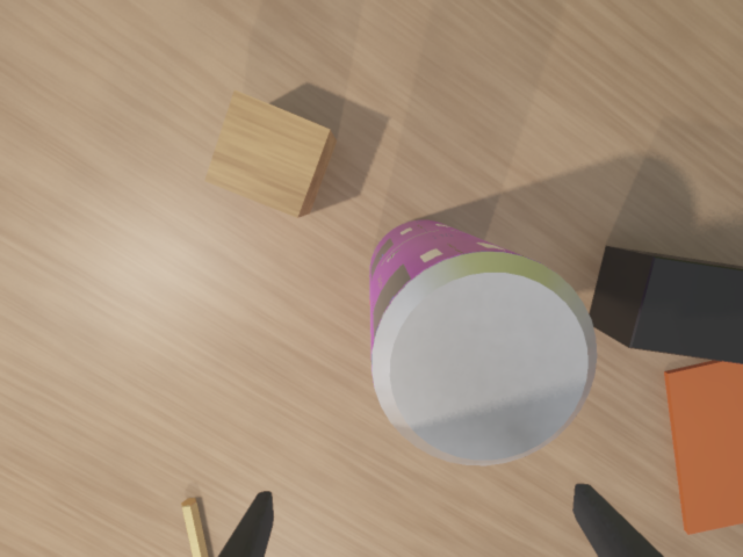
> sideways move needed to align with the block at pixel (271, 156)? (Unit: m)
0.051 metres left
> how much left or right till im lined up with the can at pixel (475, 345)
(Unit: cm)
1.2 centimetres right
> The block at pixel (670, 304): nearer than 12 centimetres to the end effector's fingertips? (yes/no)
no
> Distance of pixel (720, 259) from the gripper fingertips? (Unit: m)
roughly 0.225 metres
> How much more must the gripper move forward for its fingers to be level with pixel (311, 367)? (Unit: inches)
roughly 5.6 inches
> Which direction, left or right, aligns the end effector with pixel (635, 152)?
right
